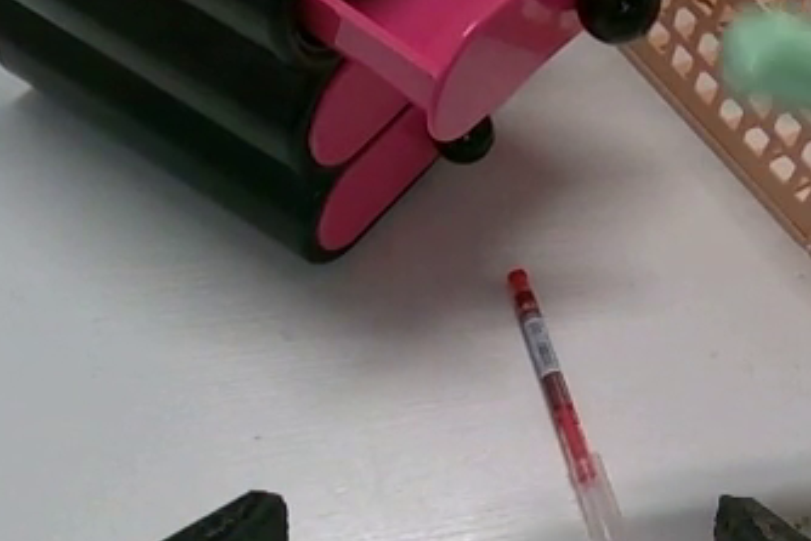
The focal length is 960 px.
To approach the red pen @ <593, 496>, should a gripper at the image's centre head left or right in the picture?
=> right
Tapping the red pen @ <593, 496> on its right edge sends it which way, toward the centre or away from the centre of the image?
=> toward the centre
